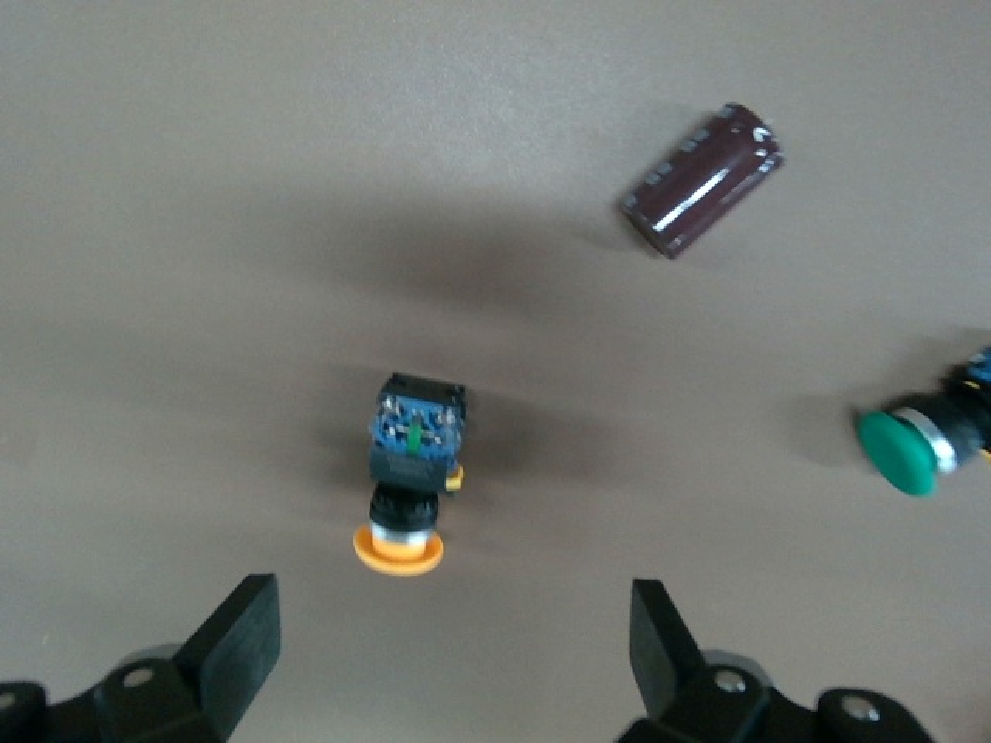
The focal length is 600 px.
- Which way would a fan aimed from the green-capped button near [914, 441] at the small yellow-capped push button near [411, 468] push the air, right or left as seen by the camera?
- left
- Which horizontal direction in the camera image points from the dark maroon cylinder near [706, 177] toward the small yellow-capped push button near [411, 468]: left or right?
- left
- If the camera swivels sideways, in which direction, right or left, is the green-capped button near [914, 441] lost before it is ever centred?
- left
- Reading the image from its top edge downward, does the dark maroon cylinder near [706, 177] come after the small yellow-capped push button near [411, 468]?
- no
- To close up the packing gap between the gripper and the dark maroon cylinder near [706, 177], which direction should the dark maroon cylinder near [706, 177] be pushed, as seen from the camera, right or left?
- left
